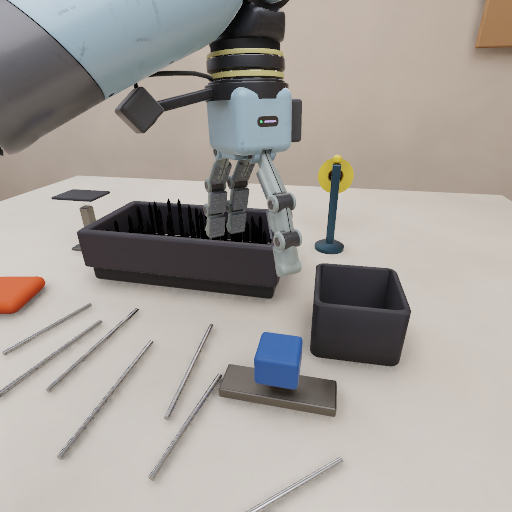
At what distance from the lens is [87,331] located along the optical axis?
1.699 feet

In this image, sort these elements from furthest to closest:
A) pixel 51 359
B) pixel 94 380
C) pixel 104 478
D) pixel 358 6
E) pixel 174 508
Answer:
pixel 358 6 > pixel 51 359 > pixel 94 380 > pixel 104 478 > pixel 174 508

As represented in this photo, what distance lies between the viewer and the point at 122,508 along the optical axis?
303mm

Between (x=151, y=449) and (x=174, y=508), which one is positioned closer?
(x=174, y=508)

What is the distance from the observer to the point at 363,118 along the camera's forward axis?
143.3 cm

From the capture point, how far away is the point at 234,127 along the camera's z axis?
259 millimetres

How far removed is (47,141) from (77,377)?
5.922 ft

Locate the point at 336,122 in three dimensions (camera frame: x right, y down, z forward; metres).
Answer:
(0.350, -0.580, 1.462)

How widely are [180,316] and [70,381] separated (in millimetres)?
179

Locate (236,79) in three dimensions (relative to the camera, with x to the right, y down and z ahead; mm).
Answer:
(-15, -132, 251)

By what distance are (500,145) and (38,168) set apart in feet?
7.485

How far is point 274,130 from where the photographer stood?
269 millimetres

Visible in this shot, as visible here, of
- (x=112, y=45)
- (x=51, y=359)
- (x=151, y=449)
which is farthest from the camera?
(x=51, y=359)

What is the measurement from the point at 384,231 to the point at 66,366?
758 millimetres

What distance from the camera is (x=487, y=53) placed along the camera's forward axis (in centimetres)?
125.0

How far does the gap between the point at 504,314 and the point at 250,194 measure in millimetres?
836

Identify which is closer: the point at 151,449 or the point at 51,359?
the point at 151,449

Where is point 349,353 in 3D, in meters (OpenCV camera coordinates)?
(0.126, 0.131, 0.452)

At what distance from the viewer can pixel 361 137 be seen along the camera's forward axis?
146.7 cm

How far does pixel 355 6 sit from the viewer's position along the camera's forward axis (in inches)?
50.15

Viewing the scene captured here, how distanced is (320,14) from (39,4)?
144.7 centimetres

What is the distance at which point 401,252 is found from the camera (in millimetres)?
766

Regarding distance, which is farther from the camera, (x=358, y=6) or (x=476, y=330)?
(x=358, y=6)
